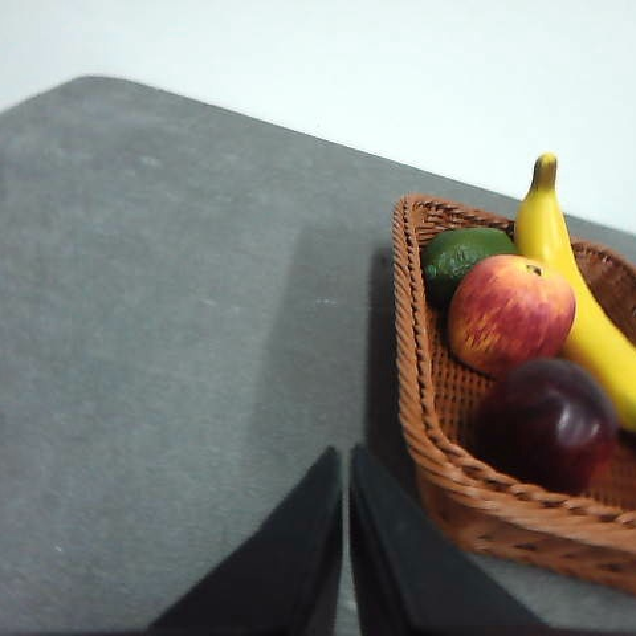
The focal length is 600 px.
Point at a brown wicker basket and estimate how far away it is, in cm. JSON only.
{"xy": [535, 514], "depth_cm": 21.5}
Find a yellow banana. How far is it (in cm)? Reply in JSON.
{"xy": [588, 325], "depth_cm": 37.6}
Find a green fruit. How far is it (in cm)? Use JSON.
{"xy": [463, 256], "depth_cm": 38.9}
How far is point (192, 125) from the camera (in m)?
0.615
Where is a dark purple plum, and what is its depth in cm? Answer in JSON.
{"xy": [551, 422], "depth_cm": 26.4}
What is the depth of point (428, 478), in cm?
21.7
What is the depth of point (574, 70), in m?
0.658
